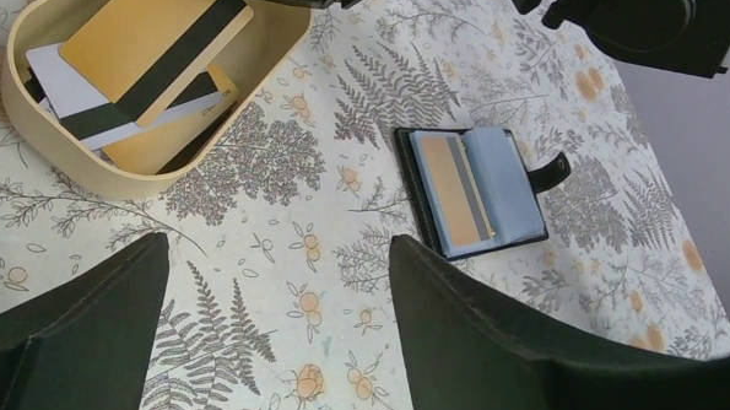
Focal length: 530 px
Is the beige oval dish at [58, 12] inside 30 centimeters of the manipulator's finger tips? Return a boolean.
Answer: true
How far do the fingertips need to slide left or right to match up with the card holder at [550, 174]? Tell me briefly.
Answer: Around 23.4 centimeters to the right.
